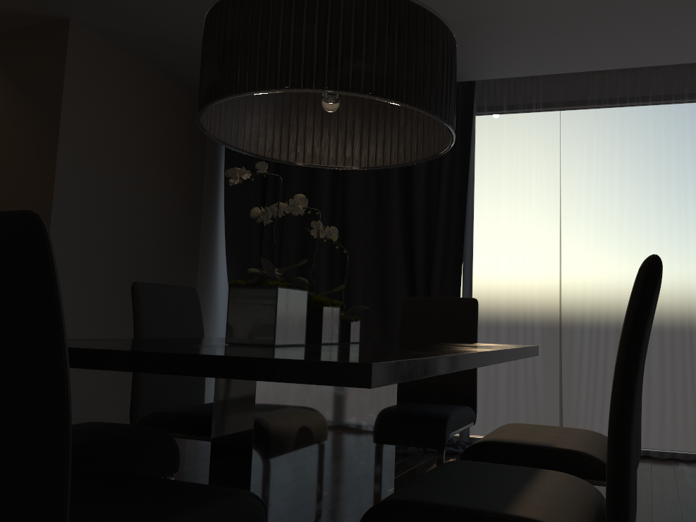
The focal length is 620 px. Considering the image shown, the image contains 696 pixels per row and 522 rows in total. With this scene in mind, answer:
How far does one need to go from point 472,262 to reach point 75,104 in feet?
8.98

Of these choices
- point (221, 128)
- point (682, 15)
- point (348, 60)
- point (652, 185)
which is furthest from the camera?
point (652, 185)

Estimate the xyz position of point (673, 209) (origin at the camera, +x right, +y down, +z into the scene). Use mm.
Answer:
(2223, -351, 4040)

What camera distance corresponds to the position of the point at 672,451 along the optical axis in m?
3.88

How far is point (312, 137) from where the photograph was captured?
2.03 metres

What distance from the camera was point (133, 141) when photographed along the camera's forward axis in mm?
4178

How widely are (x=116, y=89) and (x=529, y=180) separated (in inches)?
110

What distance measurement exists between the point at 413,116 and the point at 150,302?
1.37 meters

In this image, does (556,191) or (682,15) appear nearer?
(682,15)

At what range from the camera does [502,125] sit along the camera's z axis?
4.47 metres

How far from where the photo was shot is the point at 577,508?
120cm

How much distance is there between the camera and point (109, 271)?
3.99 meters

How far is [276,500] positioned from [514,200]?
3.33 meters

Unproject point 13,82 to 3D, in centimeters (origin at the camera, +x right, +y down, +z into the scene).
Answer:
(-194, -104, 386)

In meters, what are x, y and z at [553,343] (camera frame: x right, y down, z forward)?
(1.43, 0.57, 4.21)

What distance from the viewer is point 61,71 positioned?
3689 mm

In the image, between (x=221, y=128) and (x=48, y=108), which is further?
(x=48, y=108)

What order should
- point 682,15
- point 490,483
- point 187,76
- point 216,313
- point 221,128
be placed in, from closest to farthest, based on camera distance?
point 490,483, point 221,128, point 682,15, point 187,76, point 216,313

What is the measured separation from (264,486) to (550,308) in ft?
10.4

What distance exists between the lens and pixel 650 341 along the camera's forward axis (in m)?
4.01

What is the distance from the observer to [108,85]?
13.1 feet

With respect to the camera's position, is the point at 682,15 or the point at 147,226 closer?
the point at 682,15

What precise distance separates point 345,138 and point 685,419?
319cm
